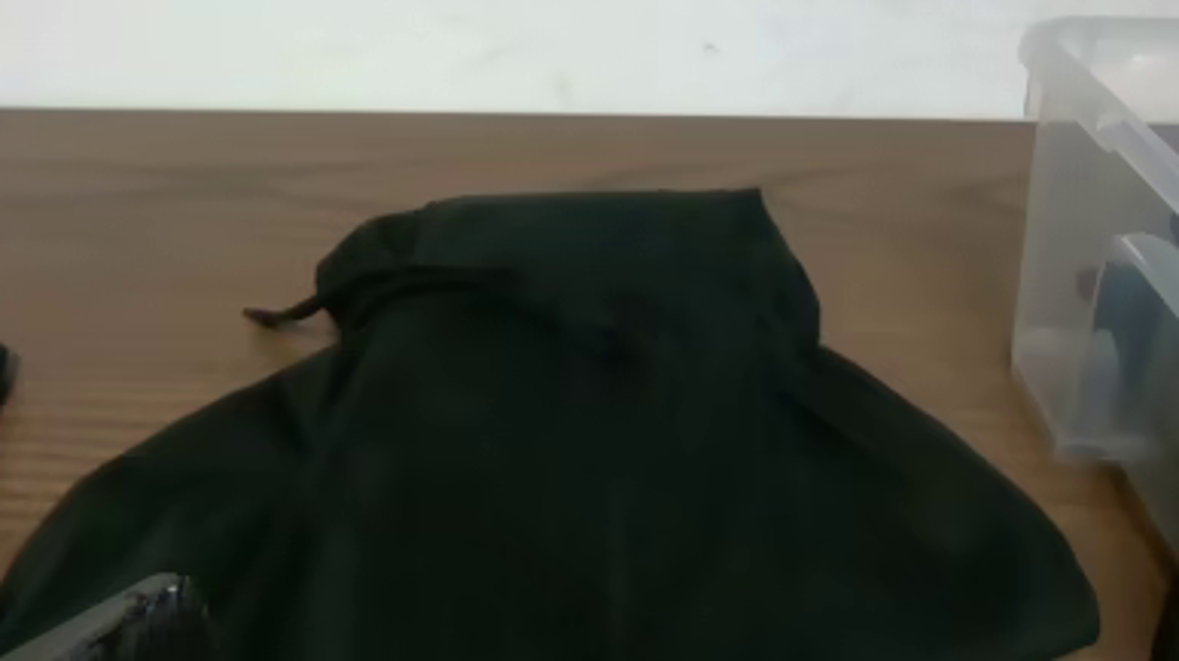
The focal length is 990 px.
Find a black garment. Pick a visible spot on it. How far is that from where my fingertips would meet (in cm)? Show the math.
Where the fingertips would meet: pixel (653, 624), depth ≈ 9.5 cm
Black garment: pixel (601, 558), depth ≈ 28.3 cm
Ahead = object depth - fingertip depth = 28.3 - 9.5 = 18.8 cm
Right of the fingertips ≈ -1.7 cm
Down from the fingertips ≈ 4.8 cm
Straight-line distance = √(ahead² + right² + down²) = √(18.8² + (-1.7)² + 4.8²) = 19.5 cm
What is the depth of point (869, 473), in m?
0.32
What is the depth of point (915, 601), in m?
0.29
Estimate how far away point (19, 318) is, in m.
0.42
